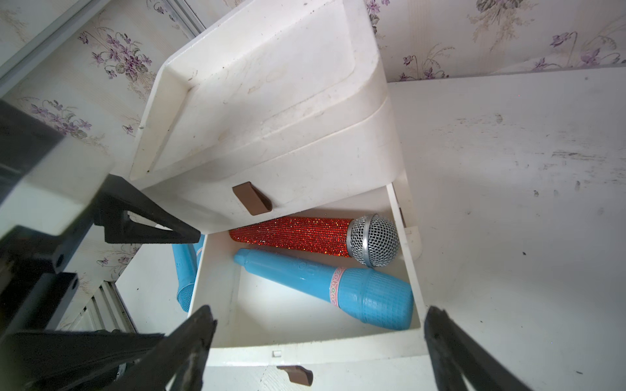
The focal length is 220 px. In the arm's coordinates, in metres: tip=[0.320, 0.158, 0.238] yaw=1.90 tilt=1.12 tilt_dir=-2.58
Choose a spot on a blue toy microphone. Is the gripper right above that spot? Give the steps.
Blue toy microphone: at (375, 297)
Where the gripper would land: (368, 335)
Offset right in the image ≈ 0.002 m
Offset up in the image ≈ 0.030 m
Image right, in the arm's axes = (cos(yaw), sin(yaw)) = (cos(1.90), sin(1.90)) = (-0.323, 0.946)
Image up, in the arm's axes = (-sin(yaw), cos(yaw)) = (-0.946, -0.323)
Move = offset right × image right + offset up × image up = 0.002 × (-0.323, 0.946) + 0.030 × (-0.946, -0.323) = (-0.029, -0.008) m
New position = tip + move = (0.320, 0.158) + (-0.029, -0.008) = (0.291, 0.150) m
Distance to move = √((-0.029)² + (-0.008)²) = 0.030 m
Lined up (within 0.02 m)? 0.030 ≥ 0.02, so no
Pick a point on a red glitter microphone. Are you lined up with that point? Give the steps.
Red glitter microphone: at (364, 238)
Where the gripper would land: (368, 335)
Offset right in the image ≈ 0.003 m
Offset up in the image ≈ 0.076 m
Image right, in the arm's axes = (cos(yaw), sin(yaw)) = (cos(1.90), sin(1.90)) = (-0.323, 0.946)
Image up, in the arm's axes = (-sin(yaw), cos(yaw)) = (-0.946, -0.323)
Move = offset right × image right + offset up × image up = 0.003 × (-0.323, 0.946) + 0.076 × (-0.946, -0.323) = (-0.073, -0.022) m
New position = tip + move = (0.320, 0.158) + (-0.073, -0.022) = (0.247, 0.136) m
Distance to move = √((-0.073)² + (-0.022)²) = 0.076 m
Lined up (within 0.02 m)? 0.076 ≥ 0.02, so no
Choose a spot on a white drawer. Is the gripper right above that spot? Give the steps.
White drawer: at (248, 312)
Where the gripper would land: (368, 335)
Offset right in the image ≈ -0.166 m
Offset up in the image ≈ 0.030 m
Image right, in the arm's axes = (cos(yaw), sin(yaw)) = (cos(1.90), sin(1.90)) = (-0.323, 0.946)
Image up, in the arm's axes = (-sin(yaw), cos(yaw)) = (-0.946, -0.323)
Move = offset right × image right + offset up × image up = -0.166 × (-0.323, 0.946) + 0.030 × (-0.946, -0.323) = (0.025, -0.167) m
New position = tip + move = (0.320, 0.158) + (0.025, -0.167) = (0.345, -0.009) m
Distance to move = √(0.025² + (-0.167)²) = 0.169 m
Lined up (within 0.02 m)? 0.169 ≥ 0.02, so no
